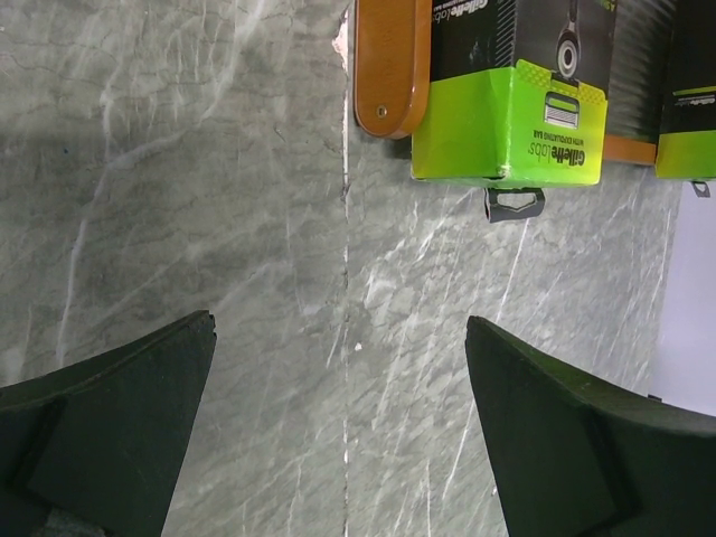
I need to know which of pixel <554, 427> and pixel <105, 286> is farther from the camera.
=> pixel <105, 286>
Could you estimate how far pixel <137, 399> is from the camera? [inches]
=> 3.8 inches
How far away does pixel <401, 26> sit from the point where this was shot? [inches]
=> 7.6 inches
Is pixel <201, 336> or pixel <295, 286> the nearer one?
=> pixel <201, 336>
